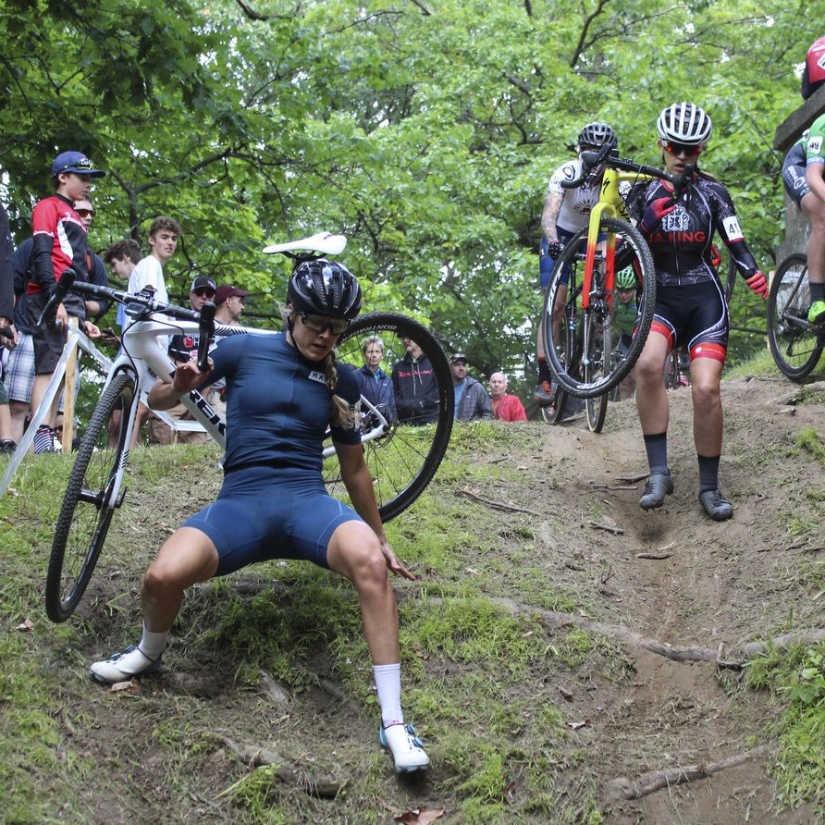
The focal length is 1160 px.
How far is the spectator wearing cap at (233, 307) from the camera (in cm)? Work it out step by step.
Edges: (230, 284), (230, 325)
True size ≈ 29.3 cm
Size in the image = 325 - 284 = 41 px
Distance from the camera = focal length · true size / size in the image = 1160 · 29.3 / 41 = 829.0 cm
